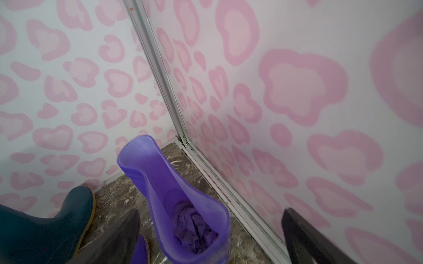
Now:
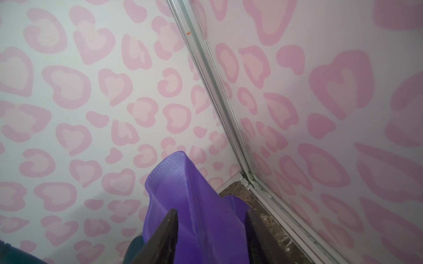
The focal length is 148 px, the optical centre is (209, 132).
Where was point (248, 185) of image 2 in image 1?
[181, 145]
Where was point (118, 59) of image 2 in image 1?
[52, 13]
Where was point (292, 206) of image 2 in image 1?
[208, 159]
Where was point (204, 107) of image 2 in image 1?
[145, 77]
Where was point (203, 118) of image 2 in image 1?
[145, 87]
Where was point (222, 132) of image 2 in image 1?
[162, 101]
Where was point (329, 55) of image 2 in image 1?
[213, 64]
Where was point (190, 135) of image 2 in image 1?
[132, 100]
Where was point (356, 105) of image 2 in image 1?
[224, 93]
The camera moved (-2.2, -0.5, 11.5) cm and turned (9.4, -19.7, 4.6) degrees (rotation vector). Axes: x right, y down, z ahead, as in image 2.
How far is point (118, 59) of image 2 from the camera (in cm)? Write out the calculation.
In image 1: (52, 13)
Lens distortion: small, but non-square pixels can throw off triangulation
Estimated depth ~ 28.8 cm
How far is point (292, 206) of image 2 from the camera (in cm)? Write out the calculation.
In image 1: (208, 159)
Lens distortion: small, but non-square pixels can throw off triangulation
Estimated depth ~ 37.6 cm
